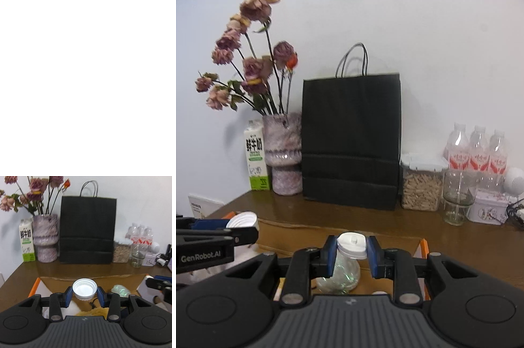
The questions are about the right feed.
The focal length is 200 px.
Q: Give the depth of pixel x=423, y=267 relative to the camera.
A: 8.2 cm
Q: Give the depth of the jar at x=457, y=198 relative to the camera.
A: 41.8 cm
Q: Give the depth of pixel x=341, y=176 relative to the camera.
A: 50.3 cm
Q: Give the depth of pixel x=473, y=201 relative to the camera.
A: 40.3 cm
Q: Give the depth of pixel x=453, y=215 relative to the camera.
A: 41.6 cm
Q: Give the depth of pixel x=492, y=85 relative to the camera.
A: 41.4 cm
